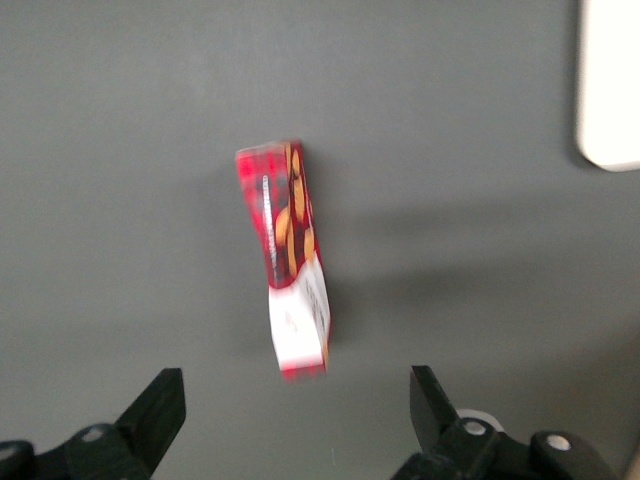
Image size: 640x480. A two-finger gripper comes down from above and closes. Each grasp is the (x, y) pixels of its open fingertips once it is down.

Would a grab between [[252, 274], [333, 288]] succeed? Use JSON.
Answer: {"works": true}

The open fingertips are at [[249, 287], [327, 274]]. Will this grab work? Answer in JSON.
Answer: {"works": true}

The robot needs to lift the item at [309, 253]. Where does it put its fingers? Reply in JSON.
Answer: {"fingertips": [[248, 277], [316, 215]]}

